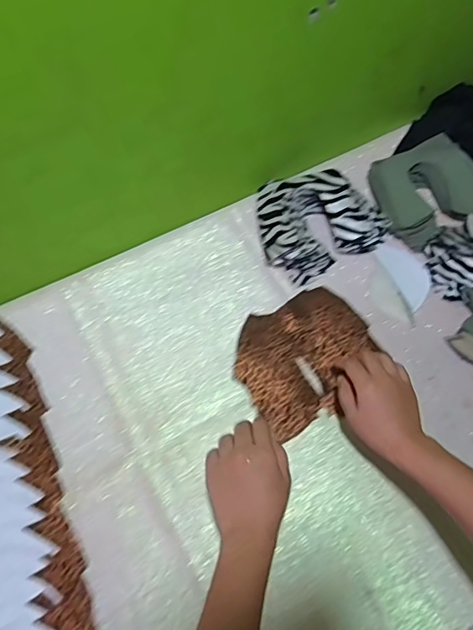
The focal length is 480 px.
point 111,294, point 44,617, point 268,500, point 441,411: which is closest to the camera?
point 268,500

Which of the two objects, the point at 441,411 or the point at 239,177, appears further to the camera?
the point at 239,177

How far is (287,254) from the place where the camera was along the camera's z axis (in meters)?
0.649

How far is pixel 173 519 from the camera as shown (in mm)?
553

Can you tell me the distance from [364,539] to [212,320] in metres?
0.322

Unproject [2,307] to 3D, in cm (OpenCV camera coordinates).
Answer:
(-31.2, -1.4, 68.7)

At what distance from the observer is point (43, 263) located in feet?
2.294

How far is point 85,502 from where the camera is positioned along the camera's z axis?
567mm

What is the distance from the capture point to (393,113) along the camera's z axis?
729 mm

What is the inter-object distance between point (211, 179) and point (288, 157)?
132 mm

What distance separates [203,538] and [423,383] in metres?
0.324

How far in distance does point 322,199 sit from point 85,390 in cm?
41.0

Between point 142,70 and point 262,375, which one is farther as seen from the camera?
point 262,375

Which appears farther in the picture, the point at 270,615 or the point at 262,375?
the point at 262,375

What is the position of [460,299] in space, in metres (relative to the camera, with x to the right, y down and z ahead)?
(0.313, -0.022, 0.633)

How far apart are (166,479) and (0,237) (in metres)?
0.353

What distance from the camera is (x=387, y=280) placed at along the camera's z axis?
0.657m

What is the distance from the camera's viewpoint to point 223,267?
68.9cm

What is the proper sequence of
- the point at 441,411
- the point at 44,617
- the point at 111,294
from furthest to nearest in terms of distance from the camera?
the point at 111,294, the point at 441,411, the point at 44,617

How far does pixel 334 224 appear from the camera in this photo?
0.671m

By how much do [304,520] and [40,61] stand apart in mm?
547

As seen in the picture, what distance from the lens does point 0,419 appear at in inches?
23.72

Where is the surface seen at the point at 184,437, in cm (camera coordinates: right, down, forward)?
(-5.9, 14.4, 59.3)
